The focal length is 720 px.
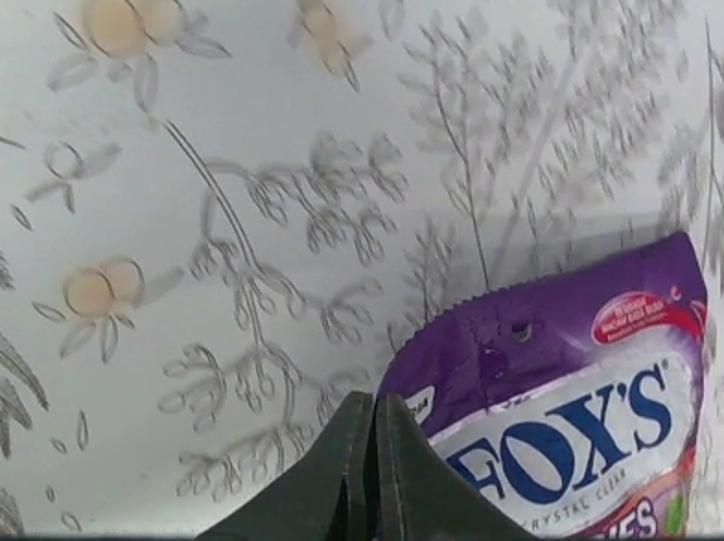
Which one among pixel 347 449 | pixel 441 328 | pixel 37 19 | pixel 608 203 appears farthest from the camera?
pixel 608 203

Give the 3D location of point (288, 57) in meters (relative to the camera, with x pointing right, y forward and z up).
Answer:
(-0.016, 0.164, 0.047)

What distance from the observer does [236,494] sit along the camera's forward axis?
0.182m

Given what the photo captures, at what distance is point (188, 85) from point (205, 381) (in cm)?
6.8

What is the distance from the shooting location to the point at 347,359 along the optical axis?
0.602 feet

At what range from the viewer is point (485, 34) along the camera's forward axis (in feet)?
0.579

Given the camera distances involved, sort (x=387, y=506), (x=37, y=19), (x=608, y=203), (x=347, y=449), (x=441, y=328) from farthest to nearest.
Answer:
(x=608, y=203)
(x=441, y=328)
(x=37, y=19)
(x=347, y=449)
(x=387, y=506)

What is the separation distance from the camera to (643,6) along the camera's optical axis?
0.187 m

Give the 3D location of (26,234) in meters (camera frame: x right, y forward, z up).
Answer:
(-0.072, 0.156, 0.008)

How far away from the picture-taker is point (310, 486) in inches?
3.67

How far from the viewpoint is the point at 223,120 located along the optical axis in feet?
0.535

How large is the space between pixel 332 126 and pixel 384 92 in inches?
0.58

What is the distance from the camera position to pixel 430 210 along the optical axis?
0.182 meters

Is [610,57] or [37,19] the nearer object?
[37,19]

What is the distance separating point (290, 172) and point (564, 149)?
0.073 metres

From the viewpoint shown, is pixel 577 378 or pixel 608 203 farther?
pixel 608 203

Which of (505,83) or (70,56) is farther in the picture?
(505,83)

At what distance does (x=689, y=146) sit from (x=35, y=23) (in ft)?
0.547

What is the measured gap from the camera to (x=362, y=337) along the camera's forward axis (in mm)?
183

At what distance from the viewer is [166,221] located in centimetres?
16.4

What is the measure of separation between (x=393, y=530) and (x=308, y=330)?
0.102 meters

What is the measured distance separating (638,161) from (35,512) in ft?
0.588

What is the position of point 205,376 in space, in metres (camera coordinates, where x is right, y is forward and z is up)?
(-0.038, 0.173, -0.026)
